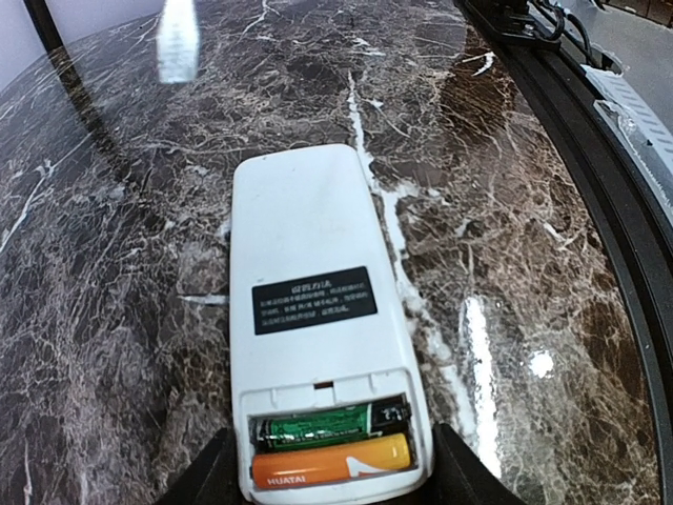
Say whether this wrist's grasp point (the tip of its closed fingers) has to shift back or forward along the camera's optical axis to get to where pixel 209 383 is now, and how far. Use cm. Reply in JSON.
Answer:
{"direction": "forward", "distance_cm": 2.0}

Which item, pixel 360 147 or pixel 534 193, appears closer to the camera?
pixel 534 193

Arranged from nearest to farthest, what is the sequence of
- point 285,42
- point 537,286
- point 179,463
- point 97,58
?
point 179,463 < point 537,286 < point 285,42 < point 97,58

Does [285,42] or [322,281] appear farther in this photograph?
[285,42]

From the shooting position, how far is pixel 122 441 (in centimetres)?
10.1

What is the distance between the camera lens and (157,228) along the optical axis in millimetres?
156

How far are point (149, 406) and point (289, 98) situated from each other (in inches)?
7.36

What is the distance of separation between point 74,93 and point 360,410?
39.4 centimetres

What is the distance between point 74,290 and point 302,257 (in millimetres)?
114

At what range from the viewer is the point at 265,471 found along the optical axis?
0.079 m

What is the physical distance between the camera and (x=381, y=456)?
0.079 metres

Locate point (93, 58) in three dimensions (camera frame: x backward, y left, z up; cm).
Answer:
(-34.9, 30.2, 25.1)

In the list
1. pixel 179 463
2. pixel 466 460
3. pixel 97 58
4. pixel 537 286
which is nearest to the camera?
pixel 466 460

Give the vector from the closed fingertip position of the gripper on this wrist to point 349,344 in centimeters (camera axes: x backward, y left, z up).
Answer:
(-0.7, -0.4, 2.9)

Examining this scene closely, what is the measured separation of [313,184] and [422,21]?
0.264 meters

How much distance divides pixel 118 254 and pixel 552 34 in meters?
0.381

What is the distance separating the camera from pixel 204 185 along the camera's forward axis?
6.69 inches

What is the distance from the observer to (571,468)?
0.083 metres

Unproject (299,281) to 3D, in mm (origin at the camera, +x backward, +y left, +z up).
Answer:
(-113, 9, -9)

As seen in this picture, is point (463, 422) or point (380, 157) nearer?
point (463, 422)

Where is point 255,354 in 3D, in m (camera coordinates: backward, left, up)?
(-0.100, 0.021, -0.029)

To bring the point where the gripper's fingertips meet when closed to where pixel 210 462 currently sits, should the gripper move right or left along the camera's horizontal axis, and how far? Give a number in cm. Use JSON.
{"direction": "left", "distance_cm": 2.9}

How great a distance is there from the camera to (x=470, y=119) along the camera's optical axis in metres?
0.186

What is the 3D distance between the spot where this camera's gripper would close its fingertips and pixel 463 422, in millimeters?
40

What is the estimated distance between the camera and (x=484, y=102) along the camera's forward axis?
0.197 metres

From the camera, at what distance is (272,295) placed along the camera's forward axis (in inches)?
4.36

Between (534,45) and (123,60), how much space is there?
16.38 inches
